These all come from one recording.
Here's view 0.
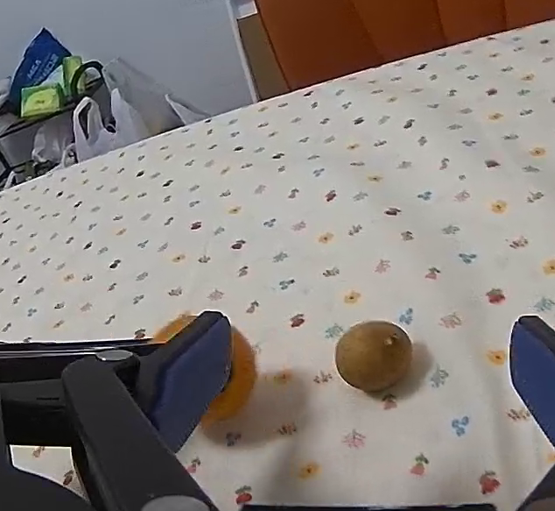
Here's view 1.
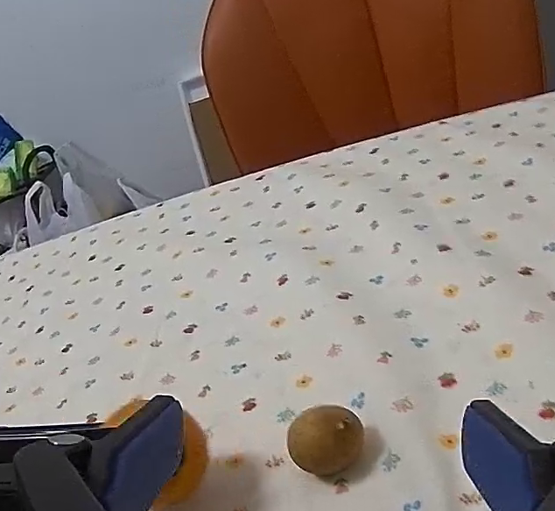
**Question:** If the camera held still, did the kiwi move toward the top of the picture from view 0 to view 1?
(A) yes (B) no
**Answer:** (B) no

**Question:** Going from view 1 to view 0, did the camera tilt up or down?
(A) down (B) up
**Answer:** (A) down

